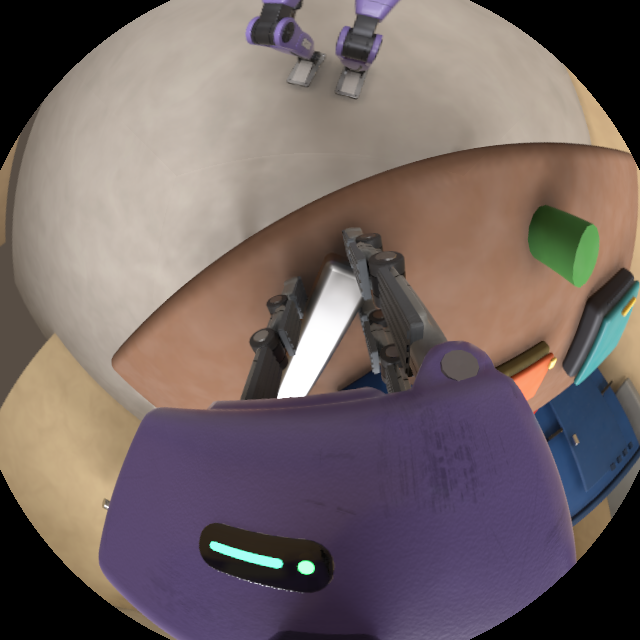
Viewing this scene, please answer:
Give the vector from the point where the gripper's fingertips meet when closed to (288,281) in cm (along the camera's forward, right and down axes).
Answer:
(0.7, -2.9, -1.0)

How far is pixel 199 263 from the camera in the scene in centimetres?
97.4

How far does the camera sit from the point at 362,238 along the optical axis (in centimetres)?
10.7

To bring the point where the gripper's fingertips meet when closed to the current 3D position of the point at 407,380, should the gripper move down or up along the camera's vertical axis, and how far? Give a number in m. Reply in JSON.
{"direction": "down", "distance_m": 0.049}

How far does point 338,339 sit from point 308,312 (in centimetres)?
3.3

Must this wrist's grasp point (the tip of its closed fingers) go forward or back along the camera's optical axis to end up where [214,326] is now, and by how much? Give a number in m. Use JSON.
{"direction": "forward", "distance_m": 0.046}

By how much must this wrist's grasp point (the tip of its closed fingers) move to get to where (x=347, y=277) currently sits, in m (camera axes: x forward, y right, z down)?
(-0.014, 0.012, -0.009)

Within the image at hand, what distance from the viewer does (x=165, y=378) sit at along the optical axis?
0.255 meters

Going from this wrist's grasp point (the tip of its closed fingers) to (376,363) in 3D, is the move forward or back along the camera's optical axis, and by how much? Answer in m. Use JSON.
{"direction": "back", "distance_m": 0.025}

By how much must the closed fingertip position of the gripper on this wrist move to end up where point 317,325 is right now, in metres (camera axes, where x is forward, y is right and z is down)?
(0.009, -0.007, 0.022)

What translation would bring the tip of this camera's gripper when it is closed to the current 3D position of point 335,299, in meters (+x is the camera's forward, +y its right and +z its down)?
(-0.004, 0.005, 0.004)

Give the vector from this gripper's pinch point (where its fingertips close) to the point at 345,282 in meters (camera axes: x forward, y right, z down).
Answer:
(-0.012, 0.011, -0.006)

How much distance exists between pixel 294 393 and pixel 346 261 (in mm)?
140

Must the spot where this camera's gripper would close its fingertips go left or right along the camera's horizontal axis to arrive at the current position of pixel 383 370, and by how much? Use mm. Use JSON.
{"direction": "right", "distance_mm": 30}

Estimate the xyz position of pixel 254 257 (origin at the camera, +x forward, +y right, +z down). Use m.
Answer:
(0.153, -0.050, -0.048)

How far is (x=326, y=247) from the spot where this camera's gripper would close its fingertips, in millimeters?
34

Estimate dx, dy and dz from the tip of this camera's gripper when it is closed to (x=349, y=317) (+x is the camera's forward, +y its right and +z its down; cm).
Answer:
(0.4, 1.6, 1.6)

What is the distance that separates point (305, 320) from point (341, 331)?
0.092 ft

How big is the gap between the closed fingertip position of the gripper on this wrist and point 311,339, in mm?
39

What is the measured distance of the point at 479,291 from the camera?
16.1 centimetres
